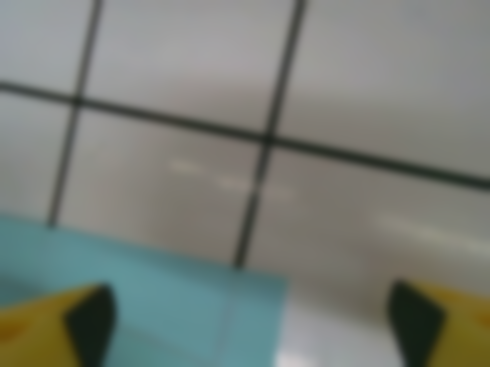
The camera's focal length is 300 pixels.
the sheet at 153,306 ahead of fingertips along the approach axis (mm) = 30
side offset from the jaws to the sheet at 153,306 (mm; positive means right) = -44
